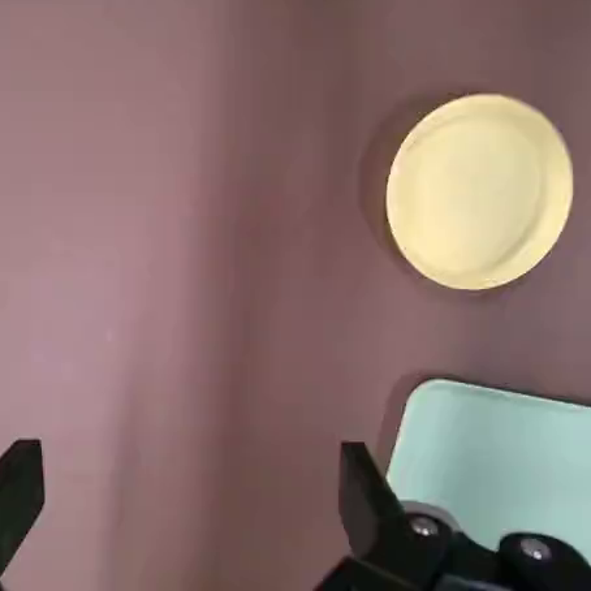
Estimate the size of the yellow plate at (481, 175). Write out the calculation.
True span ≈ 18.7 cm
Opposite edges: (435, 281), (524, 102)
Apparent span = sqrt((524 - 435)^2 + (281 - 102)^2) = 200 px
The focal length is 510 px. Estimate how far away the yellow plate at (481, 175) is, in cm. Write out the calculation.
Distance = focal length * true span / apparent span = 510 * 18.7 / 200 = 47.7 cm
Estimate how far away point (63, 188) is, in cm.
48.2
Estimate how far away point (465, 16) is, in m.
0.481
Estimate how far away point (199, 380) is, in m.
0.515
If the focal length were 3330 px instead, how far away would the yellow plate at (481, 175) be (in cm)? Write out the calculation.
Distance = focal length * true span / apparent span = 3330 * 18.7 / 200 = 311.4 cm
